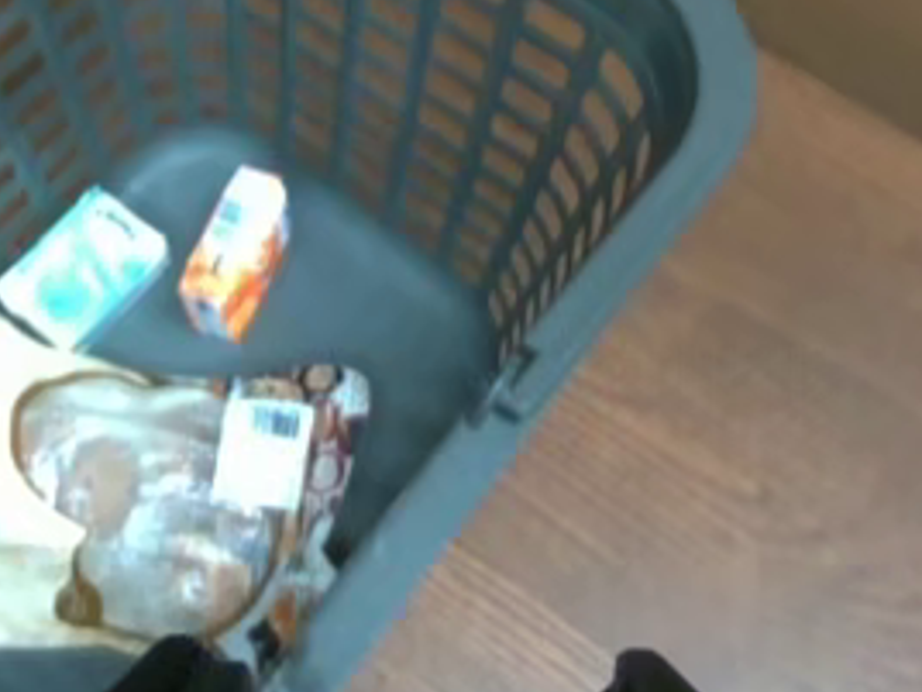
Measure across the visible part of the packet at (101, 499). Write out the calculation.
True span ≈ 12.6 cm
Endpoints: (77, 646), (123, 371)
Span in pixels = √((123 − 77)² + (646 − 371)²) = 279 px
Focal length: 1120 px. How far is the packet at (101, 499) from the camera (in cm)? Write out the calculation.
Depth = focal length × true span / span in pixels = 1120 × 12.6 / 279 = 50.6 cm
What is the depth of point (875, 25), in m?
0.679
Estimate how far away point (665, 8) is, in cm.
36.7
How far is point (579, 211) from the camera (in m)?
0.450
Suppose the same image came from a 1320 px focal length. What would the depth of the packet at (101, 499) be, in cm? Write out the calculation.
Depth = focal length × true span / span in pixels = 1320 × 12.6 / 279 = 59.6 cm
